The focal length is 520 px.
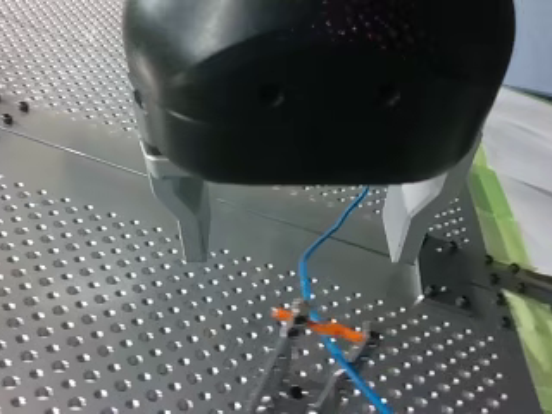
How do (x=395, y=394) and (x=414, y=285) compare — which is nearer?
(x=395, y=394)

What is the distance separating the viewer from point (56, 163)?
470mm

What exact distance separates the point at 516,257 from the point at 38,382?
0.48 metres

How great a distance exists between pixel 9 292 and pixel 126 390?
10.9 centimetres

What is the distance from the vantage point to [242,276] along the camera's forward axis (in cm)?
42.4

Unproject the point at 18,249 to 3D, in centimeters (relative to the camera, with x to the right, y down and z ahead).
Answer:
(-18.8, 3.1, 37.8)

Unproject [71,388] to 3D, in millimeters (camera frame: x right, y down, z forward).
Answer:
(-121, 108, 306)

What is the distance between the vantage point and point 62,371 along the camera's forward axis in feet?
1.04

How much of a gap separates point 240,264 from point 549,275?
344mm

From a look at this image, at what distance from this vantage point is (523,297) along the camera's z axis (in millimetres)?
518

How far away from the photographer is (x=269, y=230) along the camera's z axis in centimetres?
48.4

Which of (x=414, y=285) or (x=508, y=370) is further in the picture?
(x=414, y=285)

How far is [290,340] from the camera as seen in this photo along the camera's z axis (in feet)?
0.60

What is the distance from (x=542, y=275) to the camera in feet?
1.84

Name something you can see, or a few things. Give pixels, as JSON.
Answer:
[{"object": "clip", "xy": [318, 328]}, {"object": "cable", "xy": [302, 271]}]

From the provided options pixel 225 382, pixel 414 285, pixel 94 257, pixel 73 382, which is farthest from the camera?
pixel 414 285

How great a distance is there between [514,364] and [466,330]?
4.5cm

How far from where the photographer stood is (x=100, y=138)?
52.1cm
